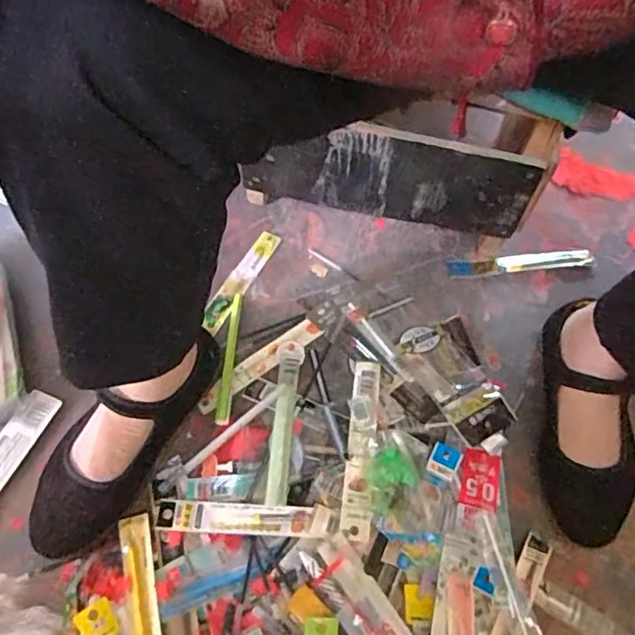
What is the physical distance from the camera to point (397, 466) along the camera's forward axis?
500 millimetres

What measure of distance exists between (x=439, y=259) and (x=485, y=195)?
0.357 ft

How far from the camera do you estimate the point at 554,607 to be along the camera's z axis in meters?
0.494

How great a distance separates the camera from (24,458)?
1.726ft

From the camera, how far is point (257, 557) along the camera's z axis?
0.481 metres

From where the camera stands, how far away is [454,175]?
570 mm

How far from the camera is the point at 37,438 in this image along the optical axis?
537 mm

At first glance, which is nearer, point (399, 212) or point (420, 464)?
point (420, 464)

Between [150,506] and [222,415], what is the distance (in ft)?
0.338

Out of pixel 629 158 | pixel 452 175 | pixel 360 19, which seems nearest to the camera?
pixel 360 19

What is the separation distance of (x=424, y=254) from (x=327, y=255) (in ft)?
0.382

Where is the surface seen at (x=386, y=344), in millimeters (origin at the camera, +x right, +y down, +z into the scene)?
(73, 29, 594)

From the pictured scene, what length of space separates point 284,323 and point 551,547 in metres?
0.340

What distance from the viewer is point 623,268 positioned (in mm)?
666

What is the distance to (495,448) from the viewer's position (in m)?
0.540

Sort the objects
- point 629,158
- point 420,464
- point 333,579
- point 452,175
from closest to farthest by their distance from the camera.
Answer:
point 333,579
point 420,464
point 452,175
point 629,158

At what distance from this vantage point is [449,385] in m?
0.570

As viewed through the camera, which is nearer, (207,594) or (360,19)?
(360,19)

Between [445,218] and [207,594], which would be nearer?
[207,594]

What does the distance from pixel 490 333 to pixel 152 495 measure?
38.5 cm

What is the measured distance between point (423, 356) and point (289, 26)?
0.432 m

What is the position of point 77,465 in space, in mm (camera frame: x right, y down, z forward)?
(-209, 129, 490)

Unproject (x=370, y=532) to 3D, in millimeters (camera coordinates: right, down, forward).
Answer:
(46, 185, 483)
